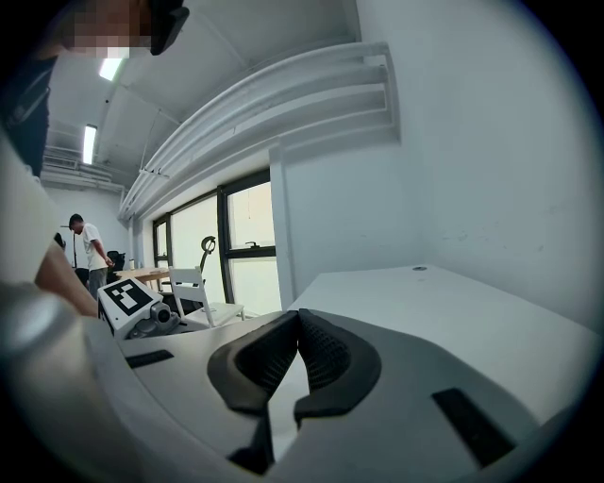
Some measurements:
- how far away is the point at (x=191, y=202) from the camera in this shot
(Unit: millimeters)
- 1880 millimeters
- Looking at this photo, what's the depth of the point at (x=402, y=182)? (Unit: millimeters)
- 810 millimeters
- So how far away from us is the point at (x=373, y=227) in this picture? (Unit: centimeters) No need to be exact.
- 88 centimeters
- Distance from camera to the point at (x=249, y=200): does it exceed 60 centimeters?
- yes
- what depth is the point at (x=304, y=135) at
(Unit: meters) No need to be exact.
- 1.04 meters
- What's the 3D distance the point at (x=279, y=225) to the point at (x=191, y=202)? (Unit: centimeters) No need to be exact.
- 183 centimeters
